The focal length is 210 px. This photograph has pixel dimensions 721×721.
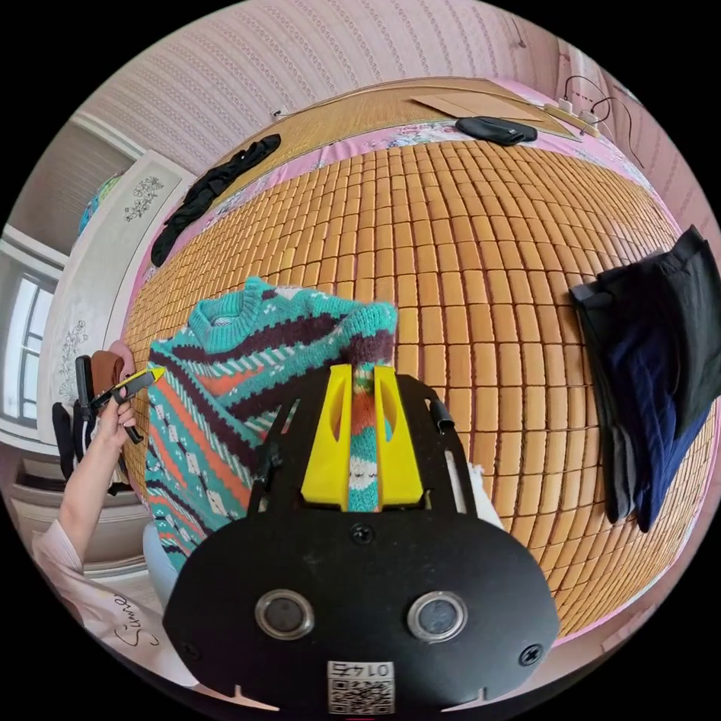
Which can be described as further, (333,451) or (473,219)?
(473,219)

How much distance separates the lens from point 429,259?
7.95 inches

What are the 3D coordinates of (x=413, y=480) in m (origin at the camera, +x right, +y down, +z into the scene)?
(0.017, 0.038, 0.061)

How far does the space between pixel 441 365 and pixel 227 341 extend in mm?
268

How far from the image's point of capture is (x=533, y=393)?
14.3 cm

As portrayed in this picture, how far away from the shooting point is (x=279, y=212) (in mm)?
327

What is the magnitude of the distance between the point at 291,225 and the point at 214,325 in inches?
7.83

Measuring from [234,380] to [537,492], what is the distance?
34.3cm

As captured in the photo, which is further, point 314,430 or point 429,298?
point 429,298

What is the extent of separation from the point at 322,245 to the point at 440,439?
10.68 inches

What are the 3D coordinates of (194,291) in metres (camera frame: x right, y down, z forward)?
(-0.368, -0.156, 0.377)

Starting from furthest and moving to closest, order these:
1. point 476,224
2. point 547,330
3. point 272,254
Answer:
point 272,254, point 476,224, point 547,330

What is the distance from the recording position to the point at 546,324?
0.149 m

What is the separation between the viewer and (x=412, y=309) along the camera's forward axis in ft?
0.645

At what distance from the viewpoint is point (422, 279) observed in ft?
0.655

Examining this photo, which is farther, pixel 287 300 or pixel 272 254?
pixel 272 254

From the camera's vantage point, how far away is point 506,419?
148mm

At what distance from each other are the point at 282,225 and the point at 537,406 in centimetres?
42.3

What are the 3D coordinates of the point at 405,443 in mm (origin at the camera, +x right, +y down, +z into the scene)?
(16, 30, 73)

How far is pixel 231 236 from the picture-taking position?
14.81 inches

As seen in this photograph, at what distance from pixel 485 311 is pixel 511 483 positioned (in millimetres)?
151

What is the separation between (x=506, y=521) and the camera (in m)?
0.124

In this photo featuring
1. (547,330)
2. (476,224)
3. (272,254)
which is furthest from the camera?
(272,254)
